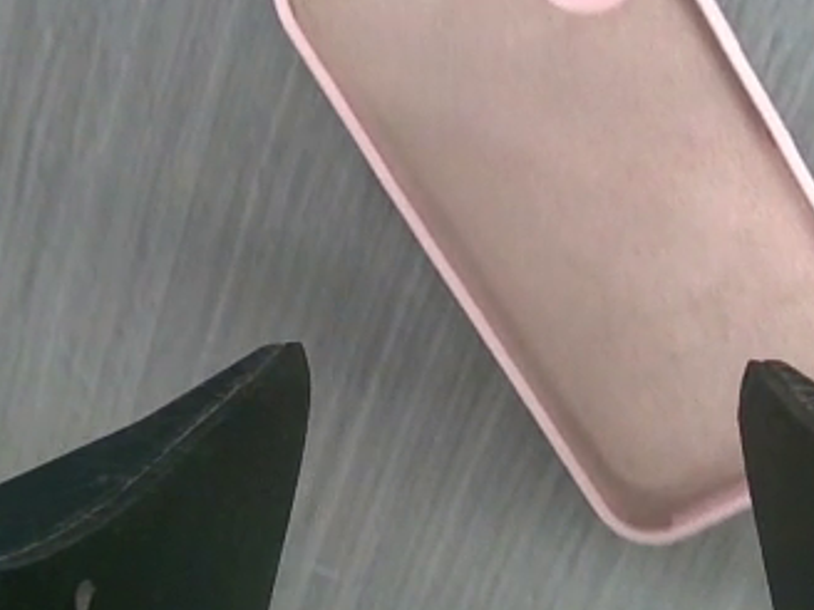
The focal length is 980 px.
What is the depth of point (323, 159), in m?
0.214
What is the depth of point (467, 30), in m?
0.204
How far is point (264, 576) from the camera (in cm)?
12.9
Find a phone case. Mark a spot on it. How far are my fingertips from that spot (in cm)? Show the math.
Where the fingertips would meet: pixel (519, 384), depth ≈ 14.9 cm
Phone case: pixel (579, 145), depth ≈ 20.7 cm
Ahead = object depth - fingertip depth = 20.7 - 14.9 = 5.8 cm
Right of the fingertips ≈ 1.2 cm
Down from the fingertips ≈ -4.4 cm
Distance = √(ahead² + right² + down²) = √(5.8² + 1.2² + (-4.4)²) = 7.4 cm
